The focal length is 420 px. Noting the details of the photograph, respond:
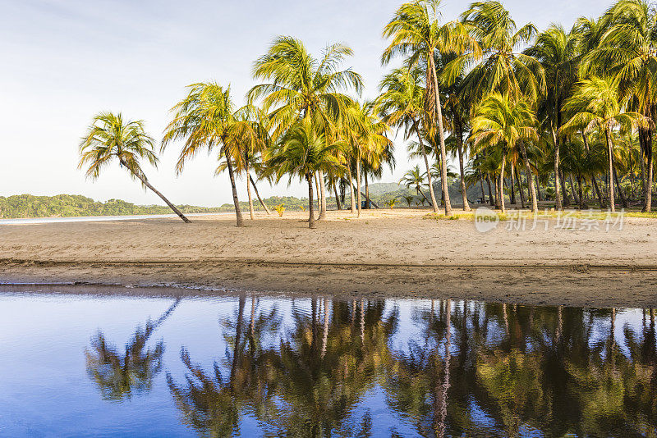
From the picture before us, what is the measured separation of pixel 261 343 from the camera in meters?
5.60

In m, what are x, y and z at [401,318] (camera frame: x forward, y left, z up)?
(6.78, -1.18, -1.62)

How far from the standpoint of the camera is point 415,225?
1928 centimetres

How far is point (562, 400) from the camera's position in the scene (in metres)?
3.65

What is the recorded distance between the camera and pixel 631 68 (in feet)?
77.3

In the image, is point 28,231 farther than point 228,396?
Yes

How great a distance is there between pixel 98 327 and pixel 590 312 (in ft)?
26.2

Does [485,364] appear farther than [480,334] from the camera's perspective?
No

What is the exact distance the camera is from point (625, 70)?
2375 centimetres

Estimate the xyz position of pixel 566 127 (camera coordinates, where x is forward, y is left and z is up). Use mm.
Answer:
(24859, -14117, 5437)

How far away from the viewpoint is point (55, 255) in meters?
14.8

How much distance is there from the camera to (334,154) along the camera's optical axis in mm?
24234

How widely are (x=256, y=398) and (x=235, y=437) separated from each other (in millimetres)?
704

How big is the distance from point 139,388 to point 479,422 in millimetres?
3265

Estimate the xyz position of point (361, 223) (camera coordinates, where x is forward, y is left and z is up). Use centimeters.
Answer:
(2103, -167, -23)

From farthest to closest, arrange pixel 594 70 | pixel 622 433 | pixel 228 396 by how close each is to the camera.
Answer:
pixel 594 70
pixel 228 396
pixel 622 433

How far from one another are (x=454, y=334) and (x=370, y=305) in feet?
7.29

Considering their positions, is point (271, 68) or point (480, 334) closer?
point (480, 334)

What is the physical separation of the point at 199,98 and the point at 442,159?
13.5 metres

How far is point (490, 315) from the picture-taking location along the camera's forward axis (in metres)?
6.83

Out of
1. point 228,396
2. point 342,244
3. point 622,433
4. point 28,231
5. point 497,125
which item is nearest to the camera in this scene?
point 622,433

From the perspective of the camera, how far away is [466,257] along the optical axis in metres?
12.3

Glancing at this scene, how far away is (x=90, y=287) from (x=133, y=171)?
1538cm
